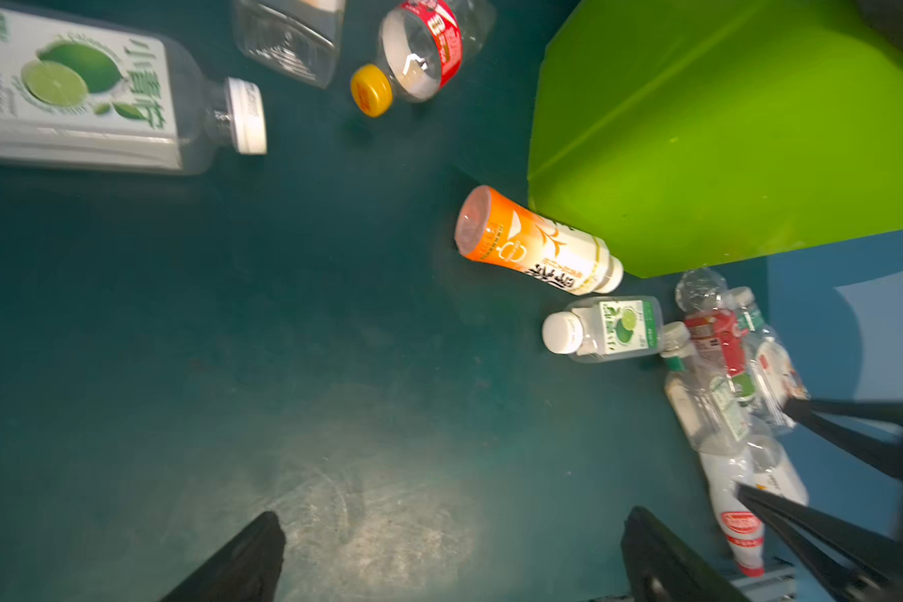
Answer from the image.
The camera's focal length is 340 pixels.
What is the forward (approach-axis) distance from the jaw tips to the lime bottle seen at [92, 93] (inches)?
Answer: 6 in.
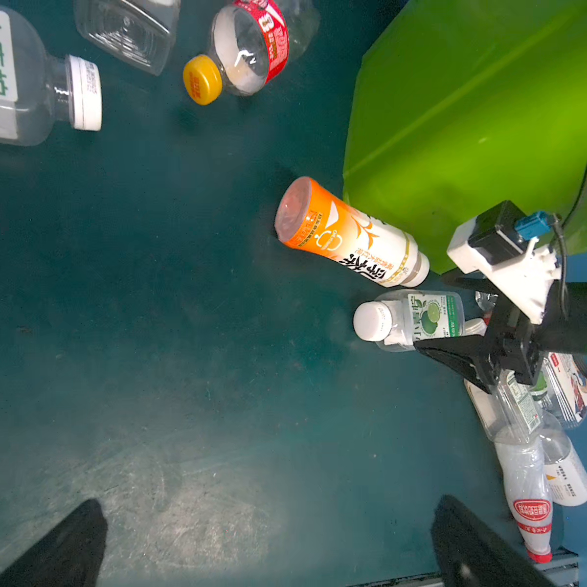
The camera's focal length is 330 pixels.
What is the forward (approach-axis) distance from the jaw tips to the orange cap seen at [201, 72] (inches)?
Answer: 10 in.
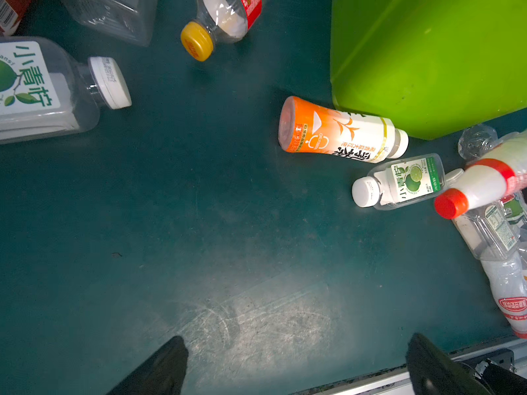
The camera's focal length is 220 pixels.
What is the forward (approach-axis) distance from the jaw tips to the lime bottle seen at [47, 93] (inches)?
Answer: 6 in.
